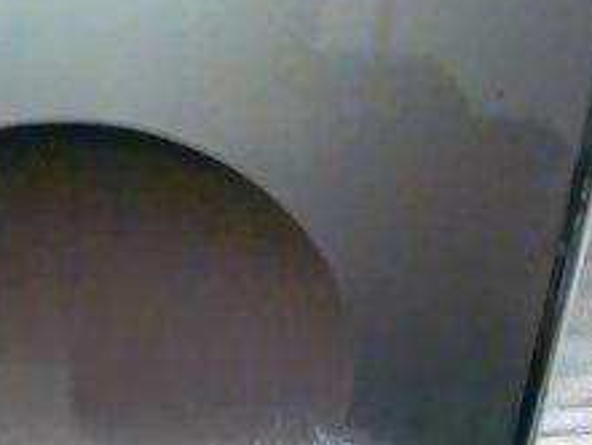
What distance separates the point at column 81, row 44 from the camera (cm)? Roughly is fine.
7 centimetres.

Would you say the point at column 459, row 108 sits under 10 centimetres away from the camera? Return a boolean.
True

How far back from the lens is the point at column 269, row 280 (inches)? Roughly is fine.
3 inches.

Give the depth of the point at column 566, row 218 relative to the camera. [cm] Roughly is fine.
9 centimetres.

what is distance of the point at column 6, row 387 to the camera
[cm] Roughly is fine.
8 centimetres.

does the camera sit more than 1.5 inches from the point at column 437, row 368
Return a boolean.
True

